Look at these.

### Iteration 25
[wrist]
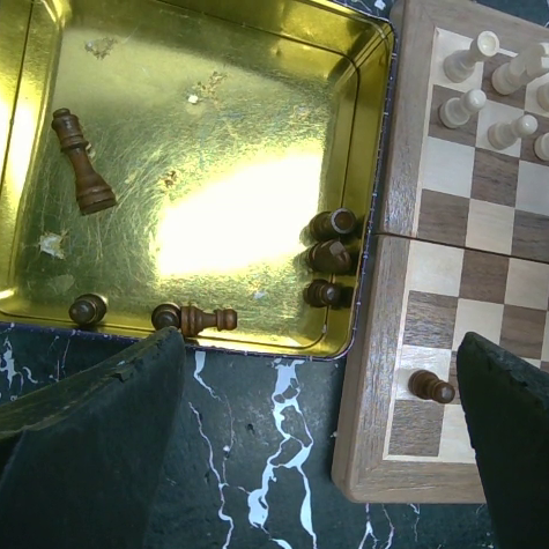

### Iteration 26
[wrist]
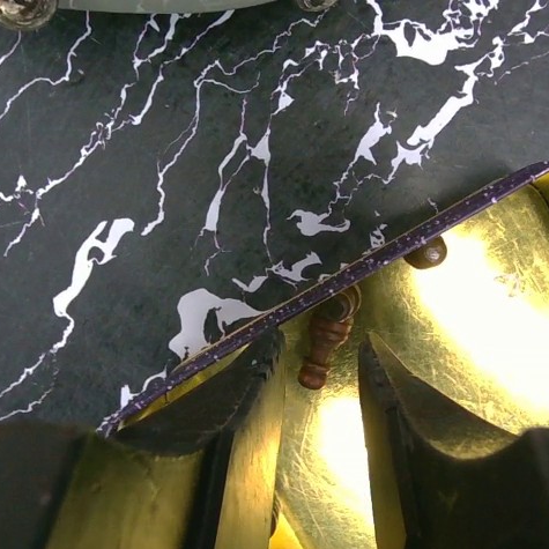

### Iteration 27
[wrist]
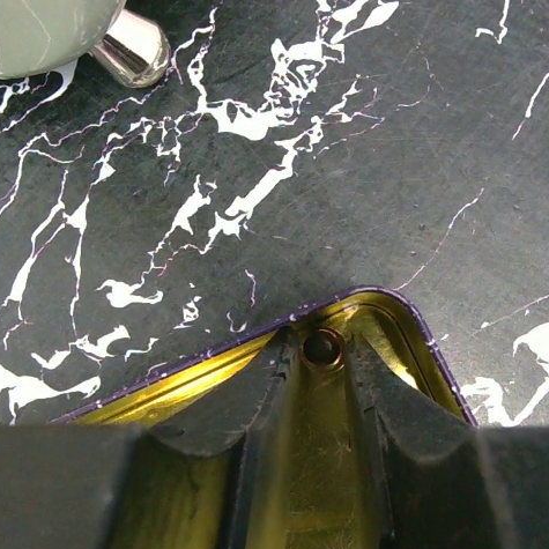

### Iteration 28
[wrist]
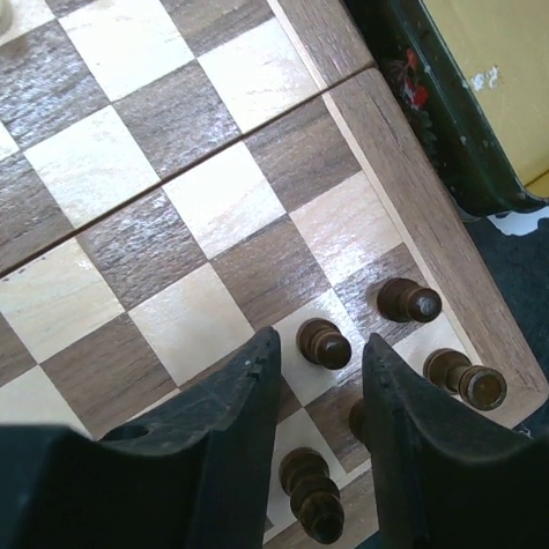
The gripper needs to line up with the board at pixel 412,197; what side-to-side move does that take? I'd say 3.3 cm right.
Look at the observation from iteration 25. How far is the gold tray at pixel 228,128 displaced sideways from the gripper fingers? Roughly 5.0 cm left for the gold tray at pixel 228,128.
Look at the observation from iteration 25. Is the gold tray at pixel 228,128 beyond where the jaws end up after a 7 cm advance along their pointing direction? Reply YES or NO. YES
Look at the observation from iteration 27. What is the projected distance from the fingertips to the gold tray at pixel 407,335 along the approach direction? Around 1.2 cm forward.
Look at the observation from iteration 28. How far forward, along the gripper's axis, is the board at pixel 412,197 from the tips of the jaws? 5.5 cm along the approach axis.
